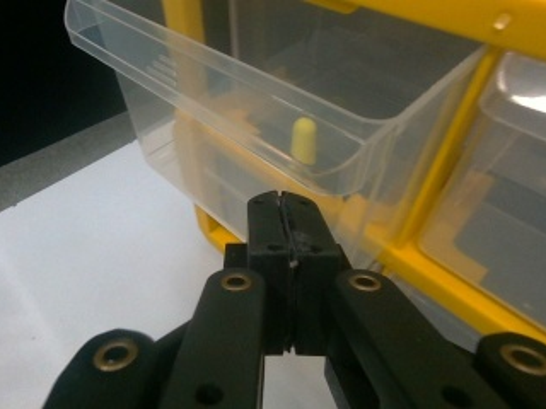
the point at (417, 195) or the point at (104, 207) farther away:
the point at (104, 207)
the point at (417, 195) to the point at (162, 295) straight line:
19.9 cm
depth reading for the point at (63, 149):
114.9 cm
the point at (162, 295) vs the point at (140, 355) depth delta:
21.0 cm
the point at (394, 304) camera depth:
6.9 cm
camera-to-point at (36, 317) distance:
24.9 cm
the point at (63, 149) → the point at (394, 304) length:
130.3 cm
